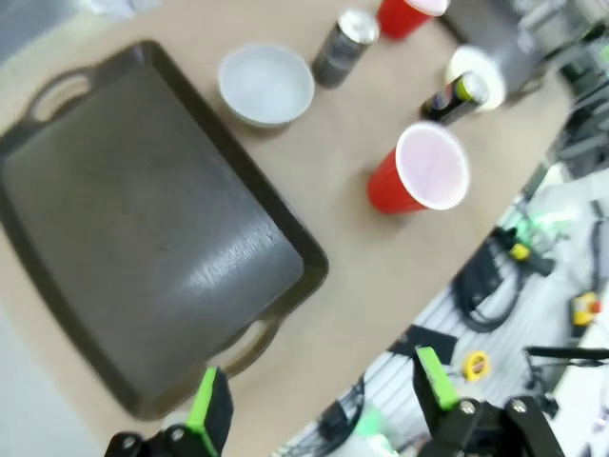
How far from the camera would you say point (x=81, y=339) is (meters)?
Around 0.314 meters.
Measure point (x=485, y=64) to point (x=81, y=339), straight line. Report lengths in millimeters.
Looks like 749 millimeters.
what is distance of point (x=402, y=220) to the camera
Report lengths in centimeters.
Depth: 45.8 centimeters.
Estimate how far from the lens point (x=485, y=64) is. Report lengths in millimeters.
Approximately 514 millimeters.
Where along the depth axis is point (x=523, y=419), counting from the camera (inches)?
Roughly 3.1 inches from the viewpoint.
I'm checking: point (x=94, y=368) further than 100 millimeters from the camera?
yes
